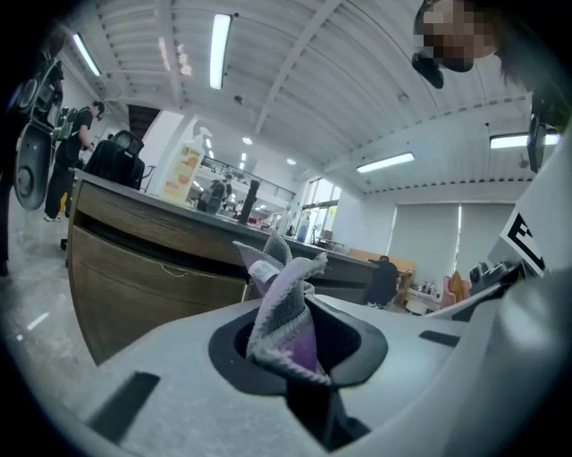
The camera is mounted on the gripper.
Relative to the camera, the spot at pixel column 301, row 253 sits at a depth of 27 centimeters.
Depth comparison of the spot at pixel column 222, row 253 and the spot at pixel column 315, row 156: the farther is the spot at pixel column 315, row 156.
From where the picture was taken, the spot at pixel column 206, row 221 is about 19 centimeters away.
